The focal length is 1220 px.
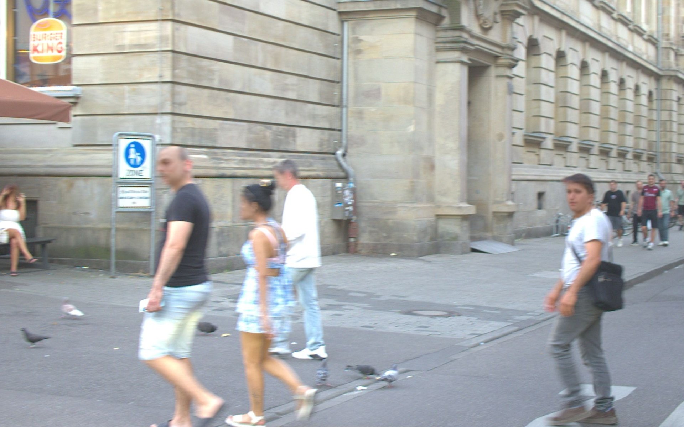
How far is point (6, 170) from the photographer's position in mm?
19184

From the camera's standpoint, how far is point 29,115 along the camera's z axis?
16329mm

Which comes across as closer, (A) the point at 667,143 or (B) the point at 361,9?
(B) the point at 361,9

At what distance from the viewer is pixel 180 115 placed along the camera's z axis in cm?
1826

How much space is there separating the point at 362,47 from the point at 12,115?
30.3ft

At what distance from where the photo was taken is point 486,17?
25.3 m

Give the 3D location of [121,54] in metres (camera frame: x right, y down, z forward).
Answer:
(-3.33, -2.35, 18.63)

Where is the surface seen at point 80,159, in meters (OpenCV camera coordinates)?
(-4.00, -0.76, 18.84)

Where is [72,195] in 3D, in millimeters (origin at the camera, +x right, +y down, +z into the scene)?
(-4098, -207, 18691)

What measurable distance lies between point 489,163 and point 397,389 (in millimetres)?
18120

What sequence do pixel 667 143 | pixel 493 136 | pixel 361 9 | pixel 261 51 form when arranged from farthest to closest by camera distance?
pixel 667 143, pixel 493 136, pixel 361 9, pixel 261 51

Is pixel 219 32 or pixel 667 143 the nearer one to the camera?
pixel 219 32

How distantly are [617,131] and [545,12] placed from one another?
11.6 meters

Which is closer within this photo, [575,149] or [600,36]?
[575,149]

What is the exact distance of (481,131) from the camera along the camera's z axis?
27435mm

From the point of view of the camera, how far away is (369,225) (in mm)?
23507

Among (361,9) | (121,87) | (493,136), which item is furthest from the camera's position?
(493,136)

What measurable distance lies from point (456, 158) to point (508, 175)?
11.3 feet

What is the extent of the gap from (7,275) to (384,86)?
937 cm

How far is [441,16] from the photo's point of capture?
78.3 feet

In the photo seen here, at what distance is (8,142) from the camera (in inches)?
772

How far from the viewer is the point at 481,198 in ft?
90.0

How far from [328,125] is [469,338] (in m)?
10.5
